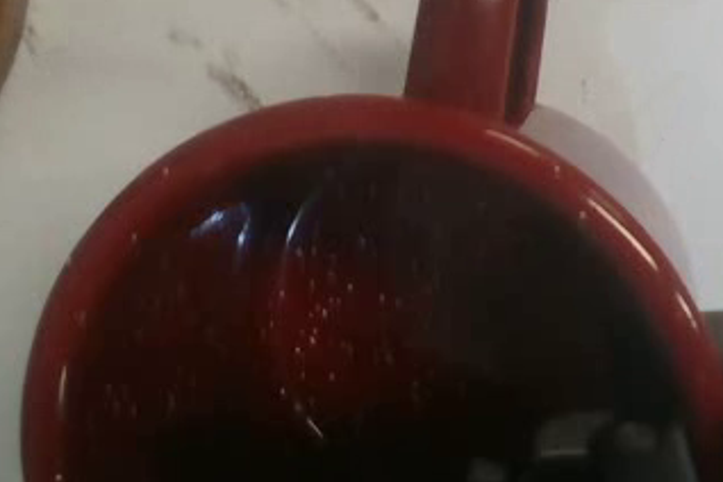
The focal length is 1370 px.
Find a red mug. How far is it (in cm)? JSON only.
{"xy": [344, 301], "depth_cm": 22.6}
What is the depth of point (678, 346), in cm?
16.1
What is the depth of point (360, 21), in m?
0.309
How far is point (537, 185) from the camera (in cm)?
16.3
